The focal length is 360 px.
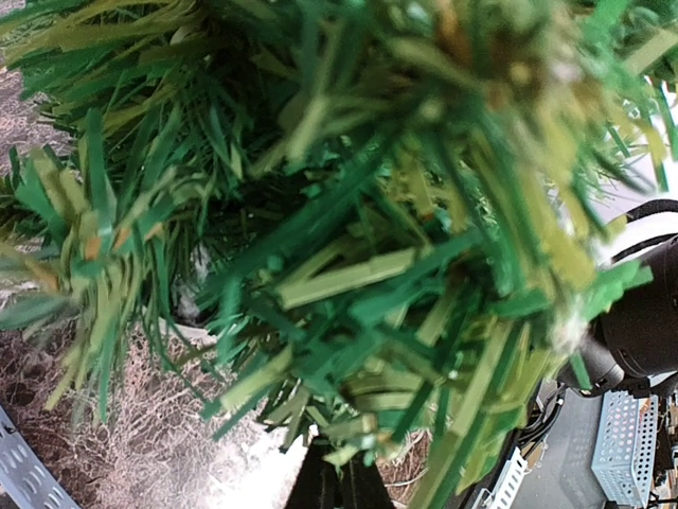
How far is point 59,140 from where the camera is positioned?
0.676ft

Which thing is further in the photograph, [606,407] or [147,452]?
[606,407]

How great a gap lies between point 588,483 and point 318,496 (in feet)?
2.222

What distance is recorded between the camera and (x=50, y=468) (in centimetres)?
14.4

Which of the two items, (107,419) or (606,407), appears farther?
(606,407)

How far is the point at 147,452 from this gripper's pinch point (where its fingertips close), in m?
0.159

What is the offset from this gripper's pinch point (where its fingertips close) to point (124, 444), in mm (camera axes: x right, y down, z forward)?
(-126, 60, 83)

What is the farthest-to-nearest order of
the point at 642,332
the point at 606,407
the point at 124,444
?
the point at 606,407 → the point at 124,444 → the point at 642,332

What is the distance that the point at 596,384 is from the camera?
0.148 m

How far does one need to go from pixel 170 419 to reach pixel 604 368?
0.250 metres

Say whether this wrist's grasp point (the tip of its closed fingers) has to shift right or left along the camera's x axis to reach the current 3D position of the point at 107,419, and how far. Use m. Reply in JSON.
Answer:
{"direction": "left", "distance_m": 0.136}

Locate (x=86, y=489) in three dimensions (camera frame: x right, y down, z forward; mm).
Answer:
(-145, 139, 151)

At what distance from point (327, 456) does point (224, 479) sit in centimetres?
17.0

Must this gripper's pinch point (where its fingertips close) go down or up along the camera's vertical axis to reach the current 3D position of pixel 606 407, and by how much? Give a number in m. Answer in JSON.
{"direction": "down", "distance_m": 0.233}

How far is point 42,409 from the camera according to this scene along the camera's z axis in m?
0.155

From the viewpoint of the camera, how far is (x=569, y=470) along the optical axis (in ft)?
1.333

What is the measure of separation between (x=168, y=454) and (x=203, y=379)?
0.055 meters

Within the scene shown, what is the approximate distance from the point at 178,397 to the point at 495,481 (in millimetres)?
340

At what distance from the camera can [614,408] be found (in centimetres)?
48.7

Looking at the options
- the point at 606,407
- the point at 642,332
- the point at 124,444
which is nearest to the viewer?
the point at 642,332

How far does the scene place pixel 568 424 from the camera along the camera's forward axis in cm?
43.2

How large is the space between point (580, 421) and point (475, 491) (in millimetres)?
305

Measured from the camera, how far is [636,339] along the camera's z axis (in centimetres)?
11.3

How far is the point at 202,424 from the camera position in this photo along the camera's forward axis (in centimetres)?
20.6

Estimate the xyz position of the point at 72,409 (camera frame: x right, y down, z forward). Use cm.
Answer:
(-15.3, 9.1, 16.5)

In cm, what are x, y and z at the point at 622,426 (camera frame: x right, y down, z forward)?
(51.5, 30.1, 44.5)

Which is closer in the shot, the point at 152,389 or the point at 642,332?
the point at 642,332
